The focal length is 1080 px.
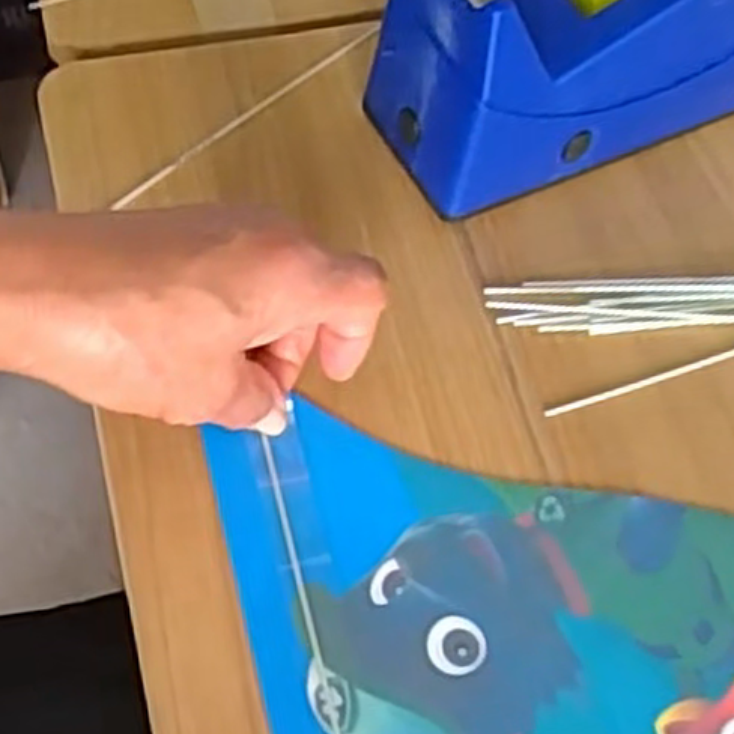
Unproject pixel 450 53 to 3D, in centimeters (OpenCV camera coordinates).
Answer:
(2.9, -10.8, 37.1)

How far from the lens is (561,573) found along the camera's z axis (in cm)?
35.8

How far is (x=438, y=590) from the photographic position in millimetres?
349

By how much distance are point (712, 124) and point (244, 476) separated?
25.2cm

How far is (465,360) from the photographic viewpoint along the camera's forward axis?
394mm

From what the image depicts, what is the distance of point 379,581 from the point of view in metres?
0.348

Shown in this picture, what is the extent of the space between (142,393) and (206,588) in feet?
0.259

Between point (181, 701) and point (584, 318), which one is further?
point (584, 318)

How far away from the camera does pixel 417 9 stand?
0.378m

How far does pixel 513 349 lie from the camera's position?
0.399m

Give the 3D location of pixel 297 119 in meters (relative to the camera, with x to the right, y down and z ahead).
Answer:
(-0.029, -0.102, 0.442)

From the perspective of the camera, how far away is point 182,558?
1.141 feet

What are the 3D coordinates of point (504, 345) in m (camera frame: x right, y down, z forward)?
(0.050, -0.008, 0.400)

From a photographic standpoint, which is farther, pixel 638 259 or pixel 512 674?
pixel 638 259

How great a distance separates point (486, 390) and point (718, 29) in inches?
6.33

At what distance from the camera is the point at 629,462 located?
14.95 inches

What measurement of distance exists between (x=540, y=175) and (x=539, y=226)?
0.020 m

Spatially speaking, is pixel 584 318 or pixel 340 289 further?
pixel 584 318

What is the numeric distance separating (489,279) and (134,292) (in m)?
0.168

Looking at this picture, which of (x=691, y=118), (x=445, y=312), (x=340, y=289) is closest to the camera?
(x=340, y=289)

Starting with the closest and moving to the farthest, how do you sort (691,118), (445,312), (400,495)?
(400,495)
(445,312)
(691,118)

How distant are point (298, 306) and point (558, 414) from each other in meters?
0.120

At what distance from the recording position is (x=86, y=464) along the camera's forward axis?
89.4cm
